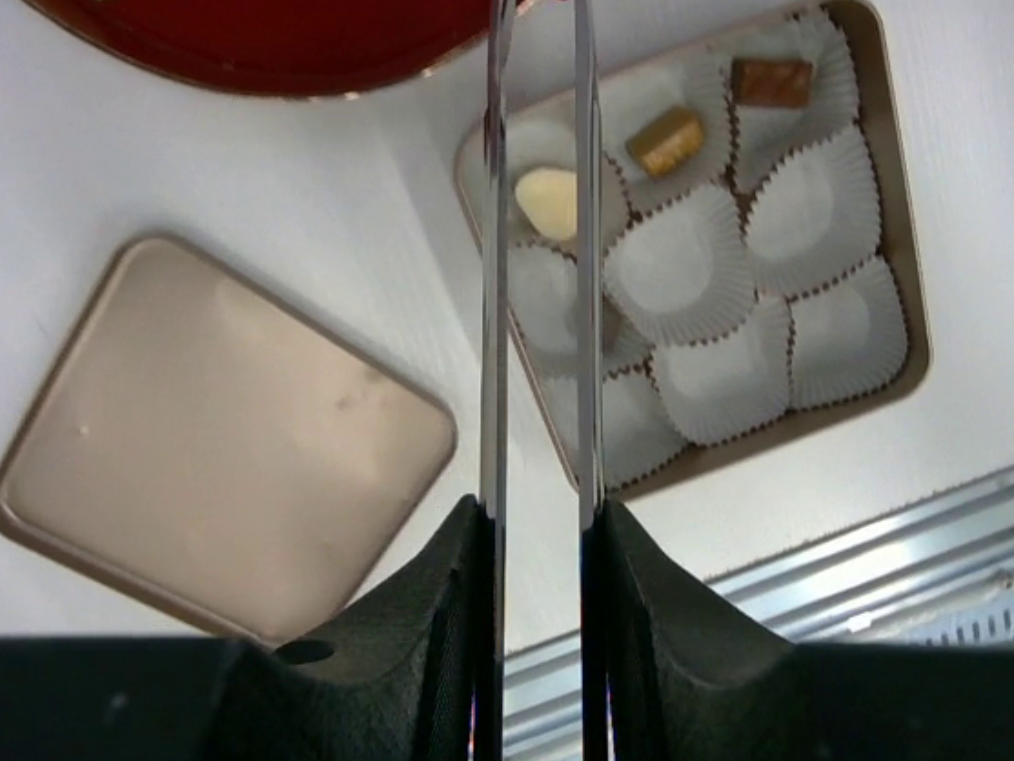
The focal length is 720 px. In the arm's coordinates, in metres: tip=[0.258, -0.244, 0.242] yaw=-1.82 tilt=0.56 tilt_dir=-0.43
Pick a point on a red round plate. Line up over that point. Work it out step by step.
Red round plate: pixel (257, 39)
Going straight down, the gripper lands at: (494, 316)
Error right in the image: about -0.100 m
Error up in the image: about 0.123 m
Image right, in the arm's axes = (cos(yaw), sin(yaw)) = (cos(-1.82), sin(-1.82)) = (-0.247, -0.969)
Image up, in the arm's axes = (-sin(yaw), cos(yaw)) = (0.969, -0.247)
Move = error right * image right + error up * image up = -0.100 * (-0.247, -0.969) + 0.123 * (0.969, -0.247) = (0.144, 0.067) m
New position = tip + move = (0.258, -0.244) + (0.144, 0.067) = (0.402, -0.177) m
Distance to move = sqrt(0.144^2 + 0.067^2) = 0.159 m
Lined up already (within 0.02 m)? 0.159 >= 0.02, so no
